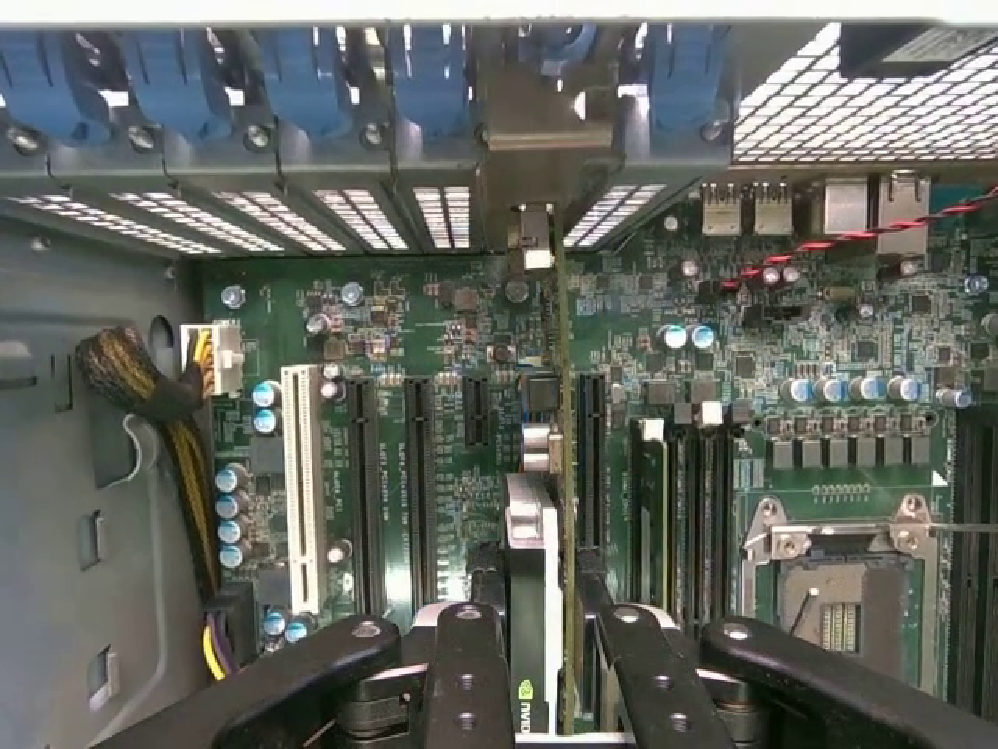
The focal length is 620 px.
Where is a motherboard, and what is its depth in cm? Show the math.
Pixel: (764, 472)
Edge pixels: (214, 404), (957, 452)
Size in the image = √((957 − 214)² + (452 − 404)²) = 745 px
Real size ≈ 27.8 cm
Depth = focal length × real size / size in the image = 620 × 27.8 / 745 = 23.1 cm
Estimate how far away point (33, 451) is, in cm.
14.3
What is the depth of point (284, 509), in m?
0.224
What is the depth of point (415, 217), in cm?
15.4
